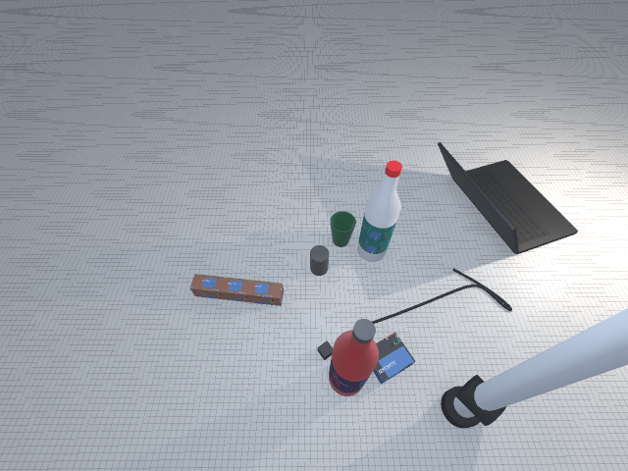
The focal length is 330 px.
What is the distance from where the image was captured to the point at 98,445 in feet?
2.044

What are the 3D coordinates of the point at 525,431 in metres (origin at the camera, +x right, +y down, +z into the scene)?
(0.411, 0.381, 0.637)

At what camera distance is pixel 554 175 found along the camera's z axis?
1033mm

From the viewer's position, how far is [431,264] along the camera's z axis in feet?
2.785

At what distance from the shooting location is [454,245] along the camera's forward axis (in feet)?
2.893

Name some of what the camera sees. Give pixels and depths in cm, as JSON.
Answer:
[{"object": "cup", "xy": [341, 224], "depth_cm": 87.3}, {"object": "bottle", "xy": [353, 358], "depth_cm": 49.8}, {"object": "laptop", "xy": [512, 201], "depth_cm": 95.4}]

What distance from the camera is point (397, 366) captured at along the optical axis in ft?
2.225

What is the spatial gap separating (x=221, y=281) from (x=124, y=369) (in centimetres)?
26.9

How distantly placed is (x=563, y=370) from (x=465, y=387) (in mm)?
240

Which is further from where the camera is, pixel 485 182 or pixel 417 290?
pixel 485 182

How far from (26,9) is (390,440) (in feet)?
8.328

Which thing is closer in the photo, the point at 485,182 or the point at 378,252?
the point at 378,252

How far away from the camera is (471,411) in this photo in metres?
0.565

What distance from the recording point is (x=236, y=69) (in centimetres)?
138.8

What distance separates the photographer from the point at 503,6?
5.736 feet

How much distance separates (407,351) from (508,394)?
0.239m

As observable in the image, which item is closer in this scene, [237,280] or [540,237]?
[237,280]

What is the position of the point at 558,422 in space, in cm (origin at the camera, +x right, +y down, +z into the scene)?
(48.3, 36.9, 64.6)
